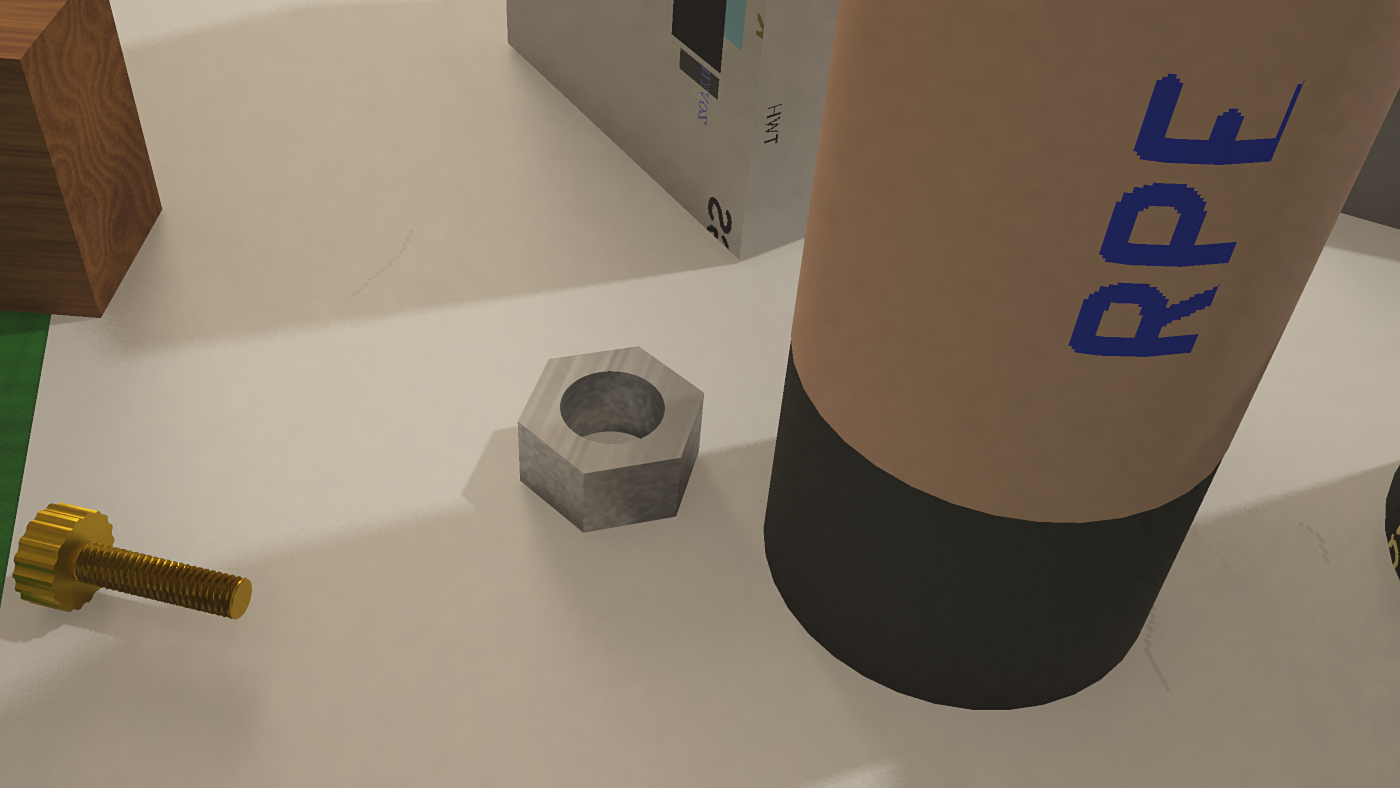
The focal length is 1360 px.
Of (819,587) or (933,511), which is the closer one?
(933,511)

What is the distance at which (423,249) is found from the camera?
0.258 meters

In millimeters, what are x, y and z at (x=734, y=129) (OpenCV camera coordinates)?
(6, -48, 245)

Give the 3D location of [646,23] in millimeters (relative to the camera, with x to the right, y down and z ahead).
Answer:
(-10, -70, 258)

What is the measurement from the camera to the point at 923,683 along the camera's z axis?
7.43 inches

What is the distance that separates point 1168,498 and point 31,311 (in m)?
0.190

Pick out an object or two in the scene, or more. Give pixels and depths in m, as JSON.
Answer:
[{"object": "nut", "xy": [610, 405], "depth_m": 0.222}]

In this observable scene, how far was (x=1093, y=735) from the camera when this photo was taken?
18.9cm

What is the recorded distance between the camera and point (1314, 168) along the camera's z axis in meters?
0.133

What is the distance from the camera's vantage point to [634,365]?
218 millimetres

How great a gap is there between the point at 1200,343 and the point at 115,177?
0.607 feet

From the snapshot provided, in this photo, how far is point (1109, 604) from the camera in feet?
0.587

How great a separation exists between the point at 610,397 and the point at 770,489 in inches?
1.29

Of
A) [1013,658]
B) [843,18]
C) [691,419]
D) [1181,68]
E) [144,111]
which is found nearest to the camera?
[1181,68]

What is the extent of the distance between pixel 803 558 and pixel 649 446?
0.098 ft

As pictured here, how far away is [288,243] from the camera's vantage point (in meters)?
0.256

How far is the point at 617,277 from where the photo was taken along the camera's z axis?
0.255 meters

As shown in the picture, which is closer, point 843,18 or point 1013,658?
point 843,18
